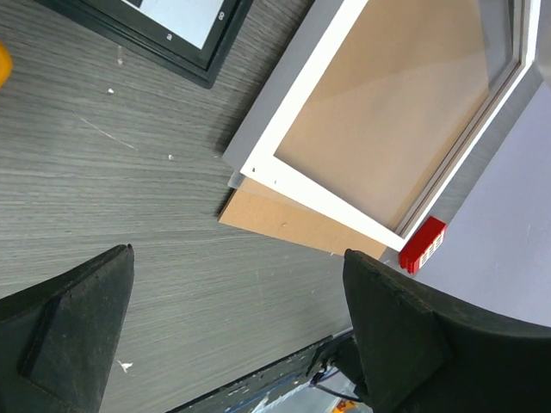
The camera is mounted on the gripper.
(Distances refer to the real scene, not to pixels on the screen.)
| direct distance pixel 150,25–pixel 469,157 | 68.1 cm. |
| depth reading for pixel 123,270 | 13.3 cm. |
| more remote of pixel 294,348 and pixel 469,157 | Pixel 469,157. |
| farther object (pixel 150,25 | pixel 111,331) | Pixel 150,25. |
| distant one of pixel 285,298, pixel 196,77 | Pixel 285,298. |
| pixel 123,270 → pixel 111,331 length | 2.3 cm. |
